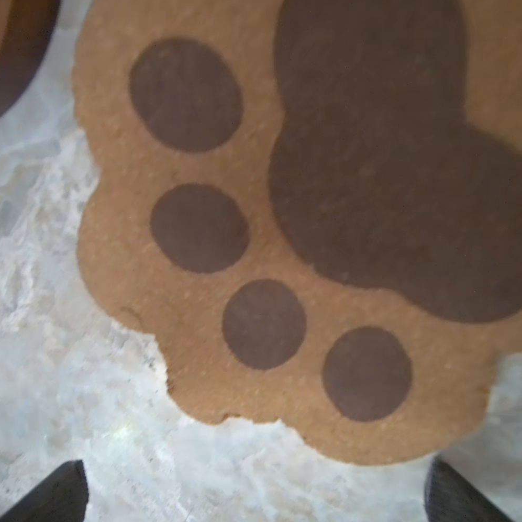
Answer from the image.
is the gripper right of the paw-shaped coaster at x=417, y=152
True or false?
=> False.
